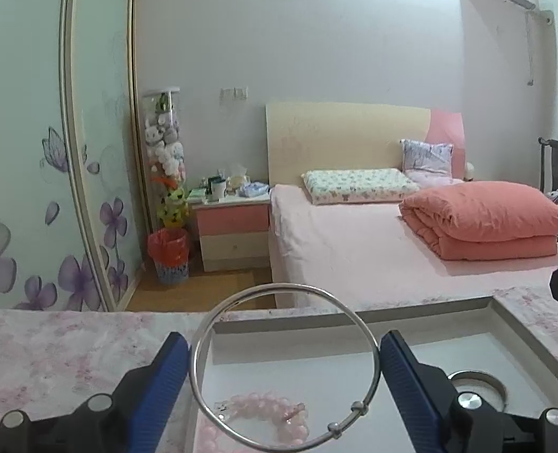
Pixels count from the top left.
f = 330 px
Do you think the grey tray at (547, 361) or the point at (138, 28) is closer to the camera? the grey tray at (547, 361)
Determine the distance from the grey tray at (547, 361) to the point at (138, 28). 2.50 m
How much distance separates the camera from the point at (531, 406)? 0.19 m
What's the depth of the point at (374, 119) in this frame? 2.08 m
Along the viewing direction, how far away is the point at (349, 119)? 2.07 m
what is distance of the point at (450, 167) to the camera 2.12 m
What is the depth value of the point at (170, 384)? 0.09 m
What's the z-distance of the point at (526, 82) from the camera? 2.08 m
